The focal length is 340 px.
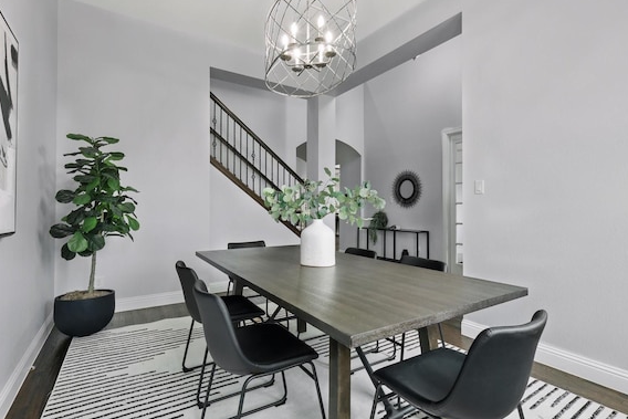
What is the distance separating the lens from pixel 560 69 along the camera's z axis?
2.38m

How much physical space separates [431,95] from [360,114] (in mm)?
1776

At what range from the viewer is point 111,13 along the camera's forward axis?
3580mm

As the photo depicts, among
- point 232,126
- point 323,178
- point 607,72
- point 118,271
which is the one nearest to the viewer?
point 607,72

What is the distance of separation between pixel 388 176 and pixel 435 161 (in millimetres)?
1110

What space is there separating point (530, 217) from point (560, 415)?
4.33ft

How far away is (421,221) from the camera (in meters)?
5.81

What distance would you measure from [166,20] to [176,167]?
1.65 meters

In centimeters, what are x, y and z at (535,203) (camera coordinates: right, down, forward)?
(166, -4, 252)

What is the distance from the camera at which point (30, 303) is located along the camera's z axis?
8.03 ft

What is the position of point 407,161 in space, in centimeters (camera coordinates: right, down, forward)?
(170, -87, 613)

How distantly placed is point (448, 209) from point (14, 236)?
205 inches

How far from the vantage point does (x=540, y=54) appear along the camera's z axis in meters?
2.49

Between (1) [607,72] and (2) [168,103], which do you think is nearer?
(1) [607,72]

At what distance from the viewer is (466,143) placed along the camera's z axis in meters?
3.04

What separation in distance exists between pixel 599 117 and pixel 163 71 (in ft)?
13.4

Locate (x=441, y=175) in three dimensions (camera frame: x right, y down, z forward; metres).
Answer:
(2.08, -0.56, 5.46)

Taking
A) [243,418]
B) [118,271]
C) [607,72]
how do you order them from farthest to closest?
[118,271] > [607,72] > [243,418]

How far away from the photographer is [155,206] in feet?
12.4

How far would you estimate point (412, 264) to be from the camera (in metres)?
2.46

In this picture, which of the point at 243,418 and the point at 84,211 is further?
the point at 84,211

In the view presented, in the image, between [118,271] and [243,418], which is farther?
[118,271]

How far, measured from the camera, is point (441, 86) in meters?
5.56
